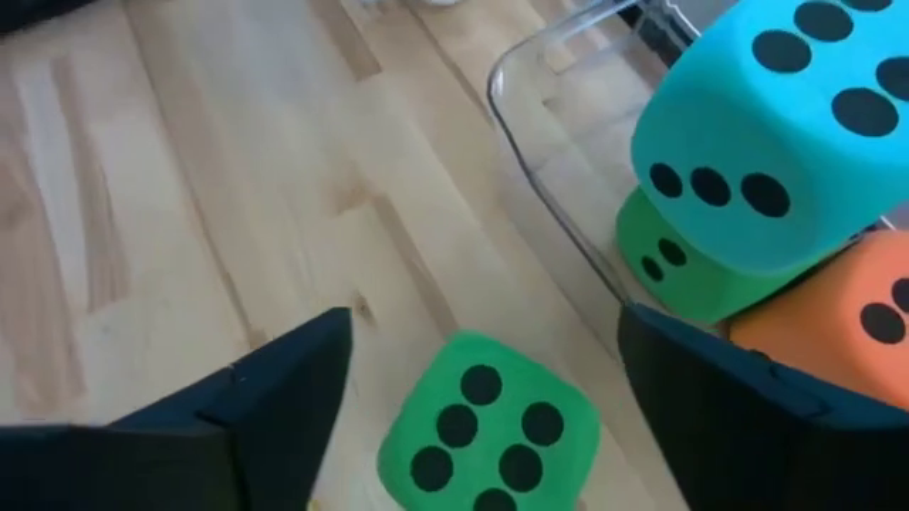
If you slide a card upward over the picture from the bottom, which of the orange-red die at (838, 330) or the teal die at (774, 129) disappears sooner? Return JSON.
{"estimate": "the orange-red die"}
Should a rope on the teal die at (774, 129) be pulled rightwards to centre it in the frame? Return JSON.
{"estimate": "no"}
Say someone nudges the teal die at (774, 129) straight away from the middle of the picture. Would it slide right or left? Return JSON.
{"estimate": "right"}
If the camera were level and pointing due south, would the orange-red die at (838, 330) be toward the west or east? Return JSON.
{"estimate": "west"}
